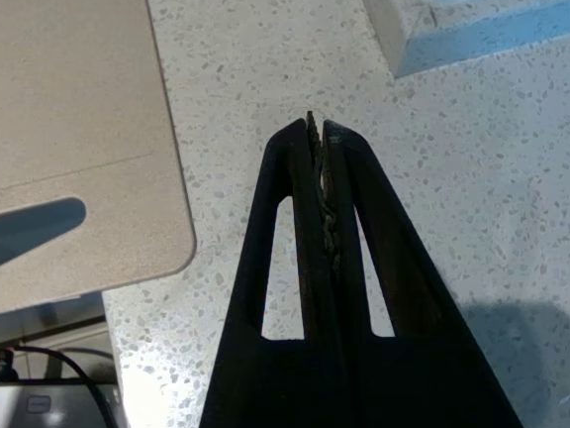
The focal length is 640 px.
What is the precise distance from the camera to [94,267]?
0.995 feet

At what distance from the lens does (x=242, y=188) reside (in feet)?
1.03

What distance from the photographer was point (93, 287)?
300 millimetres

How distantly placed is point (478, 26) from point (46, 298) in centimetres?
24.5

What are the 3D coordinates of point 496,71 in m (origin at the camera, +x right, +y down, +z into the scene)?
(0.111, -0.076, 0.334)

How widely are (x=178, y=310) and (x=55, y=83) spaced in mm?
139

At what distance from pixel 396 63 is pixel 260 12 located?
81 mm

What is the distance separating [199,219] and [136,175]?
0.04 meters

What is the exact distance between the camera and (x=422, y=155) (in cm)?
32.2

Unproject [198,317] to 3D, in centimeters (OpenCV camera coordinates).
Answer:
(-4.2, 4.8, 30.1)

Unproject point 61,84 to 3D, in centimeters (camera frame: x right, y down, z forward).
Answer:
(-12.1, -7.0, 32.9)

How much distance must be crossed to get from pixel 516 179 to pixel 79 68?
0.772ft

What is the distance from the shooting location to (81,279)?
30.1 cm

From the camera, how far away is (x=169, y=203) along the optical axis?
31.3cm

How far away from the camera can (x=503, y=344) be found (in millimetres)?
299

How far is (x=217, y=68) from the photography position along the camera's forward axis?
1.093 feet

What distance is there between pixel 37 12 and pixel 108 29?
0.04 metres

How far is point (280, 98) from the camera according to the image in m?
0.33
